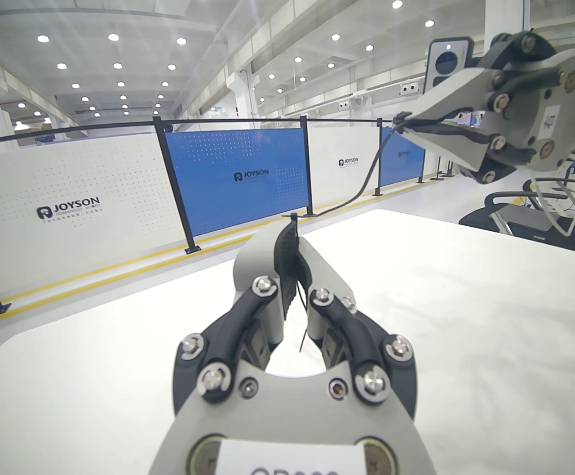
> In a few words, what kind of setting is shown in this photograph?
A large, bright industrial hall
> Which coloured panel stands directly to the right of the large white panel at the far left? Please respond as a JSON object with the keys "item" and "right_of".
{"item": "blue panel", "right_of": "large white panel at the far left"}
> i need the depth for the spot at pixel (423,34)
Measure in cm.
407
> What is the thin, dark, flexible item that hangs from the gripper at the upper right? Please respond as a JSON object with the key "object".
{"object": "a cable or cord"}
